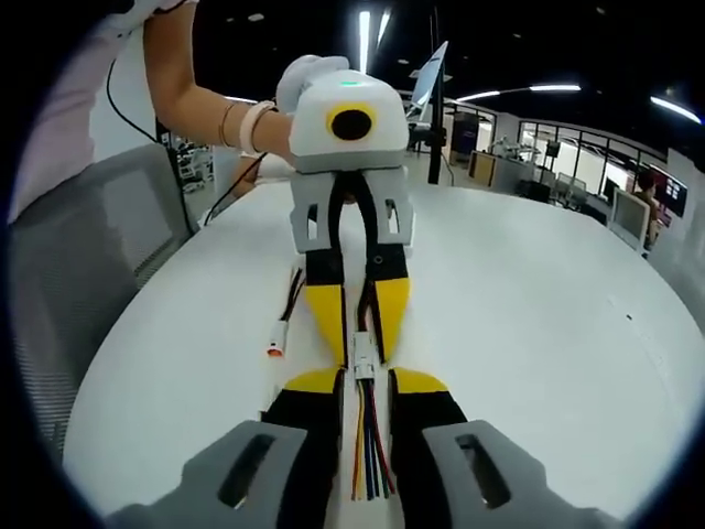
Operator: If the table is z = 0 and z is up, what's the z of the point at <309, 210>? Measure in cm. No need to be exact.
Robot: approximately 7 cm
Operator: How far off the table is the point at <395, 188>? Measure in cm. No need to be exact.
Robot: approximately 9 cm
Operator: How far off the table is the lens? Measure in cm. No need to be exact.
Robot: approximately 12 cm
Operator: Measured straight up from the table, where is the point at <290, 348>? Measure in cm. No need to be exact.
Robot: approximately 0 cm
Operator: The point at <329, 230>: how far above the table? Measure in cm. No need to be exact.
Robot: approximately 6 cm
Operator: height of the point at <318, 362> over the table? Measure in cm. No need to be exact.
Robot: approximately 0 cm
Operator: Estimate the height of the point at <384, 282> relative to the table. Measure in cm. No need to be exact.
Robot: approximately 4 cm
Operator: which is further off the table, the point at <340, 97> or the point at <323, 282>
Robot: the point at <340, 97>
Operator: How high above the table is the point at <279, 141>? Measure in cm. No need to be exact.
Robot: approximately 12 cm
